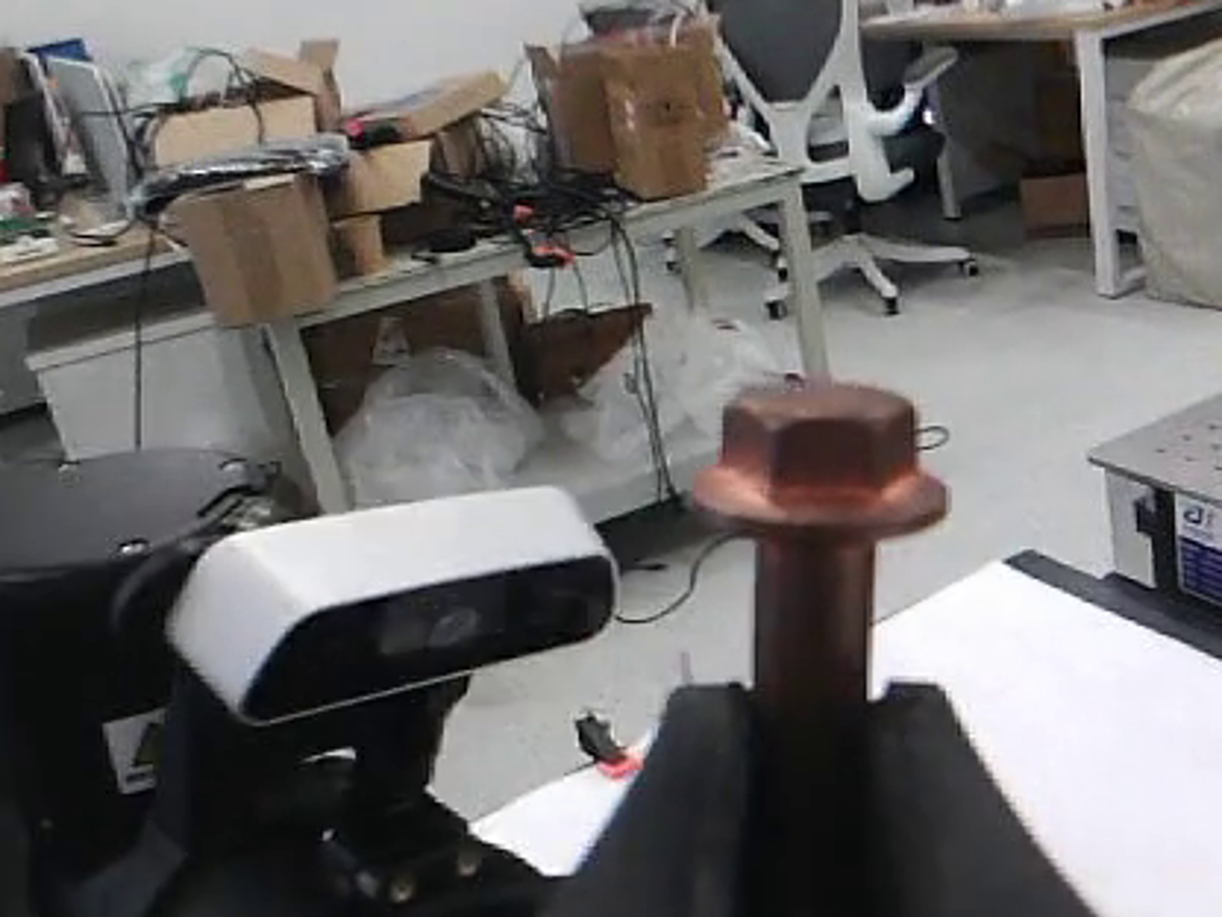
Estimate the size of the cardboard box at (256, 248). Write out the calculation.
True size ~ 21.9 cm
Edges: (242, 186), (272, 318)
Apparent size = sqrt((272 - 242)**2 + (318 - 186)**2) = 135 px
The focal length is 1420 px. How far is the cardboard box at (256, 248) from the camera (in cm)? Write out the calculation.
Depth = focal length * true size / apparent size = 1420 * 21.9 / 135 = 230.4 cm
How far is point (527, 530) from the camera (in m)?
0.24
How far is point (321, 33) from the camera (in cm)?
428.0
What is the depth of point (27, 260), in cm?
285.7
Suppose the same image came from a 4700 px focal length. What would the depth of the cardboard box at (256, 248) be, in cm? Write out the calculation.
Depth = focal length * true size / apparent size = 4700 * 21.9 / 135 = 762.4 cm
